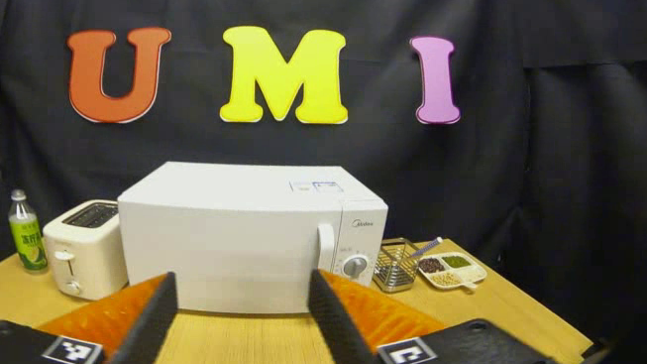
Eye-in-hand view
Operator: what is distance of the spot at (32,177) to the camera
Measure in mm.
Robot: 607 millimetres.
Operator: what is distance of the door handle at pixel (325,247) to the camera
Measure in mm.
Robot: 427 millimetres.
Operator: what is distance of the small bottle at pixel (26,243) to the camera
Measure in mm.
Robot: 386 millimetres.
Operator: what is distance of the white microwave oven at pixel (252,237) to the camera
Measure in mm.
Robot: 423 millimetres.
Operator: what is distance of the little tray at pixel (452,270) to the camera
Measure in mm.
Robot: 645 millimetres.
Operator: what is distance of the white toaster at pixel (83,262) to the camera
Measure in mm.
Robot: 380 millimetres.
